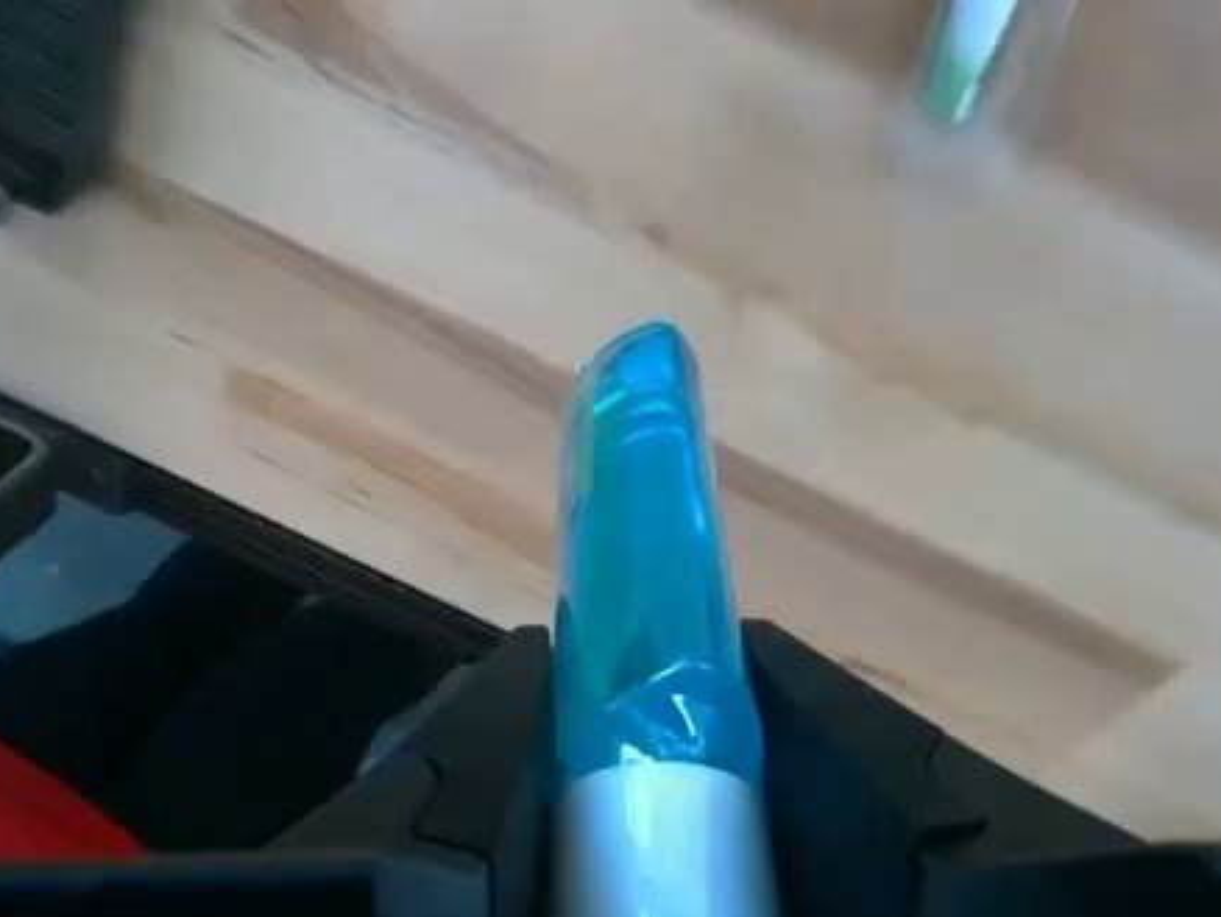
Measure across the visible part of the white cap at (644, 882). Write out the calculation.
Real size ~ 1.8 cm
Edges: (557, 884), (774, 881)
Size in pixels = sqrt((774 - 557)**2 + (884 - 881)**2) = 217 px
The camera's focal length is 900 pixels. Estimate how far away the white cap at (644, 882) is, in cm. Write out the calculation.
Distance = focal length * real size / size in pixels = 900 * 1.8 / 217 = 7.5 cm
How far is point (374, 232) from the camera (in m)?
0.22
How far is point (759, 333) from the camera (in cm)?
21.3
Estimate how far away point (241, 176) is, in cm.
22.2
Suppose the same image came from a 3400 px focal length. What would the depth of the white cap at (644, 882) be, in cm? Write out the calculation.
Distance = focal length * real size / size in pixels = 3400 * 1.8 / 217 = 28.2 cm
